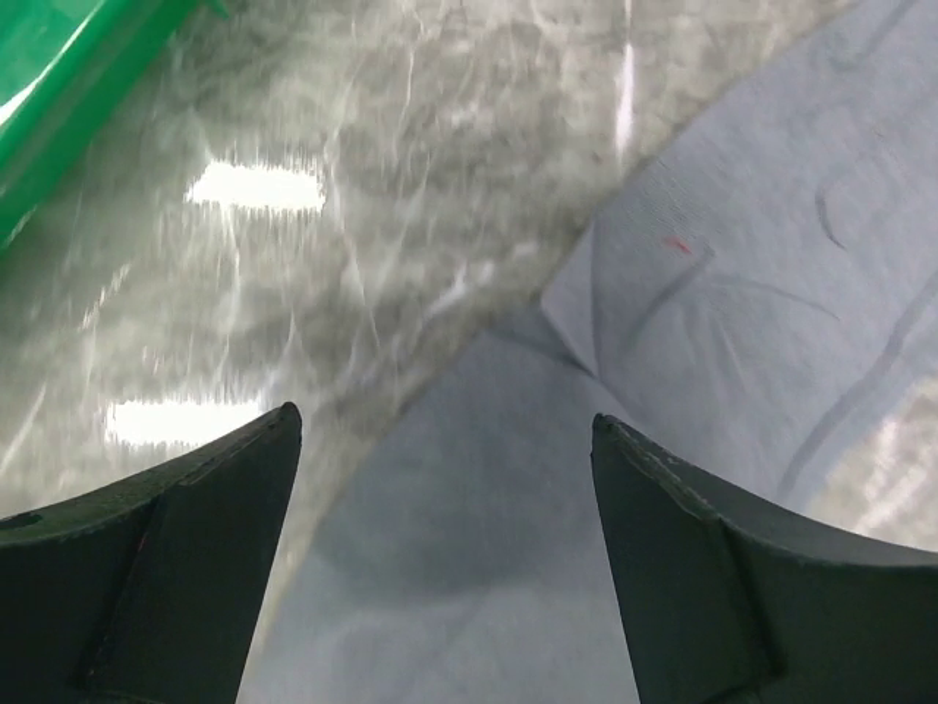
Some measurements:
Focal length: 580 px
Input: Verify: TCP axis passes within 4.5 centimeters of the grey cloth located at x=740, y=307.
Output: No.
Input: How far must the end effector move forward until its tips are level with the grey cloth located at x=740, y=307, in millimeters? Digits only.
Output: 61
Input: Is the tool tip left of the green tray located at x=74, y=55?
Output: No.
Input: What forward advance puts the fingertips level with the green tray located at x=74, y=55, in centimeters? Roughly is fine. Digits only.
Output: 3
